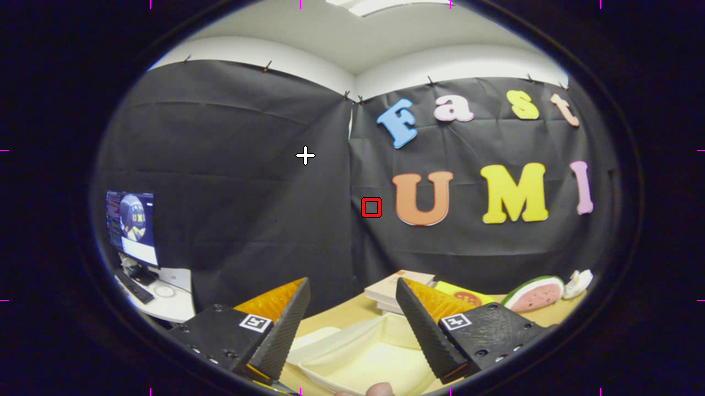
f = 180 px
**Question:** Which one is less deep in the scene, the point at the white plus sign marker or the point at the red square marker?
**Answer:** the point at the white plus sign marker

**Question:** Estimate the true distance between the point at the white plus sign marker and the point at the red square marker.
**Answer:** 0.508 m

